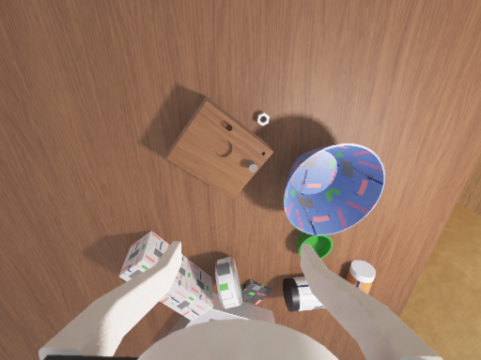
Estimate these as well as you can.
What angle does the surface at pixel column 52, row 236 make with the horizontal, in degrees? 0°.
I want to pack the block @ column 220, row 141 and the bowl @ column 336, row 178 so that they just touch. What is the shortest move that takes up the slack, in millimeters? 37 millimetres.
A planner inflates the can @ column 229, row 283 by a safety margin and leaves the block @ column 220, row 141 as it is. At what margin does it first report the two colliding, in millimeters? 134 millimetres.
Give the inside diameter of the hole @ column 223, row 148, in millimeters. 25 millimetres.
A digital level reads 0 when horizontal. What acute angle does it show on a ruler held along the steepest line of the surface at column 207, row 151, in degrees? 0°.
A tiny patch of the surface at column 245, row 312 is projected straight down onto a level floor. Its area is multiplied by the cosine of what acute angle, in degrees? 89°.
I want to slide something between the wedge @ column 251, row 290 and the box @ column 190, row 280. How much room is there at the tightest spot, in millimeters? 71 millimetres.
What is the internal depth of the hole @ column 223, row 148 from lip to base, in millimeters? 5 millimetres.
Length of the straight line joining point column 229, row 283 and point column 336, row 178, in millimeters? 256 millimetres.
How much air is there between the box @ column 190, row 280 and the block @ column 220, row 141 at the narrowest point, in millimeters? 148 millimetres.
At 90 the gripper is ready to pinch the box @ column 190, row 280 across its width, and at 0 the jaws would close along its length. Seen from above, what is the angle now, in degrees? 53°.
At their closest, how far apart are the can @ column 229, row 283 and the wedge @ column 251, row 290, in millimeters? 34 millimetres.
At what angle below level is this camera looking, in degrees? 62°.
